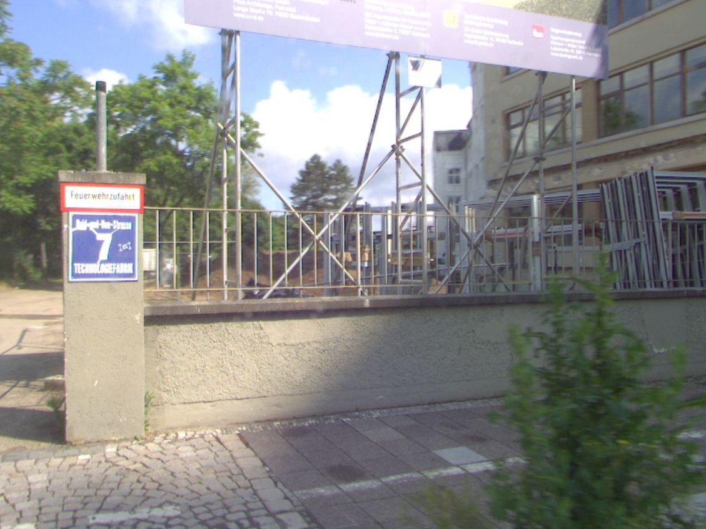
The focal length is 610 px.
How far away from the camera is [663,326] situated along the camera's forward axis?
7174mm

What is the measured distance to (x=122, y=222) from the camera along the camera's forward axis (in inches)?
186

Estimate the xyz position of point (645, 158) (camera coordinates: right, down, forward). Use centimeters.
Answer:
(1108, -393, 2447)

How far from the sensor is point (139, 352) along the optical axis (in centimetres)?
488

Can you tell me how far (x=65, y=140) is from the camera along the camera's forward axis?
40092 millimetres

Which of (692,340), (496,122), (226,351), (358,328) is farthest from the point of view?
(496,122)

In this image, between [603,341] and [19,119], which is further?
[19,119]

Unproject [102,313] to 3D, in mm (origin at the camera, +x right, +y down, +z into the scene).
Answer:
(-1958, 368, 4637)

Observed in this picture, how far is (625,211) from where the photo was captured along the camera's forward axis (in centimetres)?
900

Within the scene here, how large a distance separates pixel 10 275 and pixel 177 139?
48.4 feet

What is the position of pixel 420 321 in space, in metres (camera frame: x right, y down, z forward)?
(0.62, 0.52, 5.94)

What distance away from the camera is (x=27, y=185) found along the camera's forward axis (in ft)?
92.3

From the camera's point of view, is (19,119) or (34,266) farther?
(34,266)

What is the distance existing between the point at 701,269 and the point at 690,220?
72 cm

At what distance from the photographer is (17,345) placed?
429 inches

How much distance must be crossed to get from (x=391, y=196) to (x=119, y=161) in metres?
29.5

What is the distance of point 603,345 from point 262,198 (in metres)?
3.90

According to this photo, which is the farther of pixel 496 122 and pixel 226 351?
pixel 496 122

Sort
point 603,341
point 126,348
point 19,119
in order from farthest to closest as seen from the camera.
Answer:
point 19,119
point 603,341
point 126,348

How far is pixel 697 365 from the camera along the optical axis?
7.41m

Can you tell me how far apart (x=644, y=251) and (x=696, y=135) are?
1604 cm

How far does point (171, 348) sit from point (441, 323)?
2579 mm

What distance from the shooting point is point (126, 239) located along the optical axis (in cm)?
473
